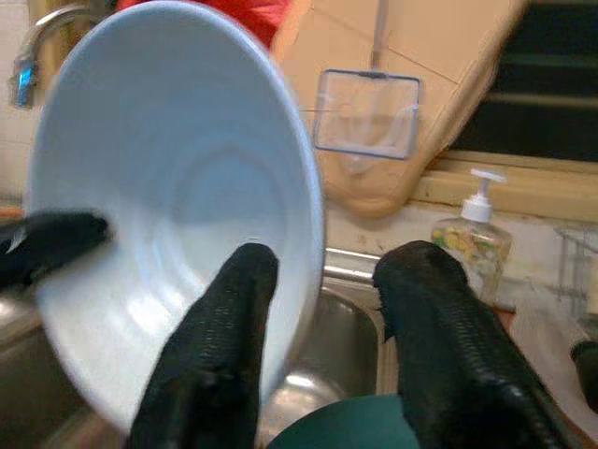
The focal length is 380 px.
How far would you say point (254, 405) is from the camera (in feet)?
0.202

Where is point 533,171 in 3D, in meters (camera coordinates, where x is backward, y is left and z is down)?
(-0.526, -0.331, -0.070)

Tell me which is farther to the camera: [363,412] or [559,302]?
[559,302]

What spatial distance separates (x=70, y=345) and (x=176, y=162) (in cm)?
10.7

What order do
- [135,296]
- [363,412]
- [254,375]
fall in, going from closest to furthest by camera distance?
[254,375]
[135,296]
[363,412]

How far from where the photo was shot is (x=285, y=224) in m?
0.169

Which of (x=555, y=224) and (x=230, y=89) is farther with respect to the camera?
(x=555, y=224)

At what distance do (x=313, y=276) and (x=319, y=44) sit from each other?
0.477m

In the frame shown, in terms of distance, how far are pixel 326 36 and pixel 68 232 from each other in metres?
0.437

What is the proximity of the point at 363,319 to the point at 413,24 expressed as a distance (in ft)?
1.249

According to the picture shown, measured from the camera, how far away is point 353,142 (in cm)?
48.7

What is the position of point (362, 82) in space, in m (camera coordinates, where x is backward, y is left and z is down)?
(-0.477, -0.082, -0.176)

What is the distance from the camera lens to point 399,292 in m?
0.082

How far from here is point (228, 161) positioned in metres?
0.192

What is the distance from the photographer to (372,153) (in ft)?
1.567

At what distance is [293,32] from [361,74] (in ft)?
0.420

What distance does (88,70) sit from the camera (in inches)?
6.85

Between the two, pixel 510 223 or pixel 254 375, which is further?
pixel 510 223

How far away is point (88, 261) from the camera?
8.11 inches

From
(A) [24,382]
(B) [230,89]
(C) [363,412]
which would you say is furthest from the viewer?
(A) [24,382]

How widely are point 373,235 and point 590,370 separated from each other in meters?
0.304

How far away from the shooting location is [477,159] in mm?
545

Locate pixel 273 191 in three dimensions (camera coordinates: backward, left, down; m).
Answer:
(-0.176, 0.011, -0.014)
